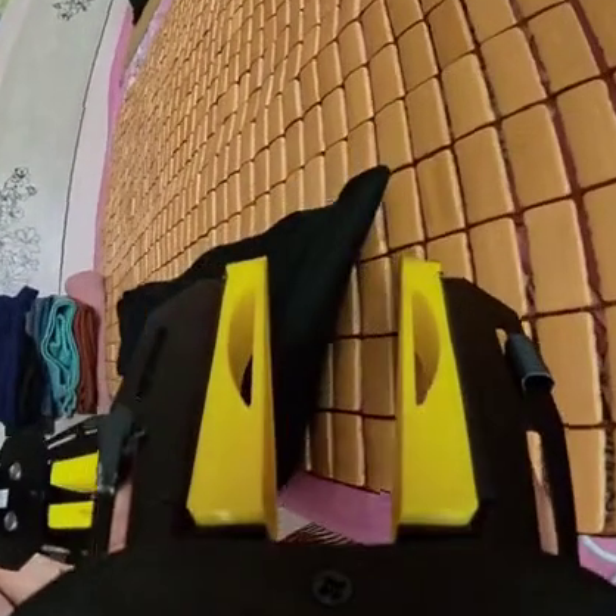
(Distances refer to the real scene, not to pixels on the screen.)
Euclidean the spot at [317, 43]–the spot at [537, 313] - 11.3in
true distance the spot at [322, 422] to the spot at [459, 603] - 9.7in
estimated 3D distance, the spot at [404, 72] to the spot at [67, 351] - 41.2in
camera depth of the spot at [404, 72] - 8.9in
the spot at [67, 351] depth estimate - 38.5in
